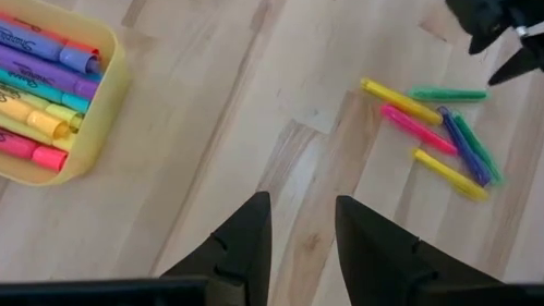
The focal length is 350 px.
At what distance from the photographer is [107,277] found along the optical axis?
30.4 cm

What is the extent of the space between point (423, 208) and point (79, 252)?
12.36 inches

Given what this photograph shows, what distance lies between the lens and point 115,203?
30.9cm

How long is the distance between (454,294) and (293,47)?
1.028 feet

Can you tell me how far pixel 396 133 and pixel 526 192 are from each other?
0.480 feet

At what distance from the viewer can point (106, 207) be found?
308 mm

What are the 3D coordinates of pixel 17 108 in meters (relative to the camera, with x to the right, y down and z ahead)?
(-0.199, -0.035, 0.275)

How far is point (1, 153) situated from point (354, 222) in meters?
0.32

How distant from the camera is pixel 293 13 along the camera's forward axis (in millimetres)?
341

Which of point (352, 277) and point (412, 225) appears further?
point (412, 225)

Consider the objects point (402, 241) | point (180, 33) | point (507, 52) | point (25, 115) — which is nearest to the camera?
point (402, 241)

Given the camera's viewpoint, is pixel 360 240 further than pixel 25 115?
No

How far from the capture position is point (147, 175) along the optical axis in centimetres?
31.4

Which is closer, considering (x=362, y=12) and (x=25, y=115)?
(x=25, y=115)

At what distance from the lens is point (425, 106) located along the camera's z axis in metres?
0.35

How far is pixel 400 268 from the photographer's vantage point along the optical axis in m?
0.06

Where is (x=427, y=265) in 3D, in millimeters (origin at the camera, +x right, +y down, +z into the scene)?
(29, 21, 65)

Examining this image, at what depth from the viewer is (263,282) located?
0.280 ft

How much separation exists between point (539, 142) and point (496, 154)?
0.164ft

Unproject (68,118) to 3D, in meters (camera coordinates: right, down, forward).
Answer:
(-0.169, -0.029, 0.291)

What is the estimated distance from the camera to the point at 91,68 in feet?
0.94

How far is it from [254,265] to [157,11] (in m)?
0.32

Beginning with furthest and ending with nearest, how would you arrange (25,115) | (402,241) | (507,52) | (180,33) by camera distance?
(507,52), (180,33), (25,115), (402,241)
